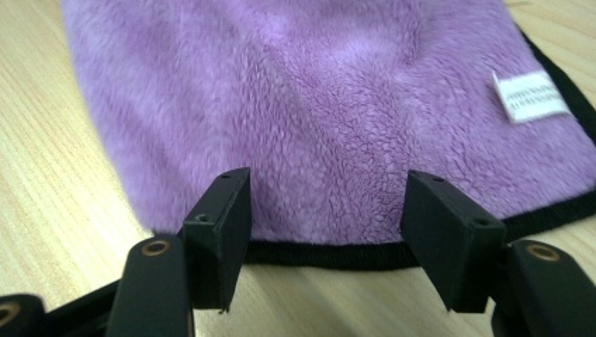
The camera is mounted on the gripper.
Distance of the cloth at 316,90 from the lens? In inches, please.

4.3 in

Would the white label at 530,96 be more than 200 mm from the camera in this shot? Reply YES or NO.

NO

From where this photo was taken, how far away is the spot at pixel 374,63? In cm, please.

11.9 cm

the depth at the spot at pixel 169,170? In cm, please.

9.7 cm

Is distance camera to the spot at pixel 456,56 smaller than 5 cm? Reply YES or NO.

NO

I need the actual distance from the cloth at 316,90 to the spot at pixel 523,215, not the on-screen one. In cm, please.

7.7 cm

